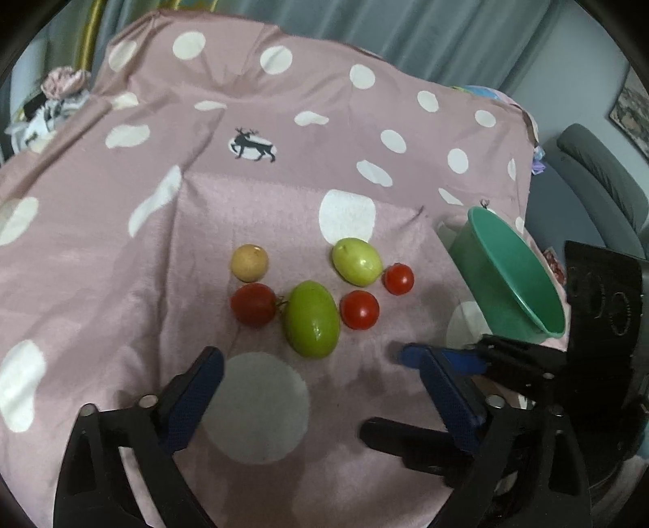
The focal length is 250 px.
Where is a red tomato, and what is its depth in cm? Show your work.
Position in the image: (253, 304)
Opposite edges: (235, 318), (273, 292)
Size in the image = √((273 - 235)² + (318 - 292)²) = 46 px
Real size ≈ 3.0 cm
Distance = focal length × real size / size in the image = 250 × 3.0 / 46 = 16.3 cm
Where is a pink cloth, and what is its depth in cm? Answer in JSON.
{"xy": [121, 252], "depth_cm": 14.7}
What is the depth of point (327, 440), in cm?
13.0
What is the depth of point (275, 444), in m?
0.118
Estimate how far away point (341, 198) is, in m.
0.242
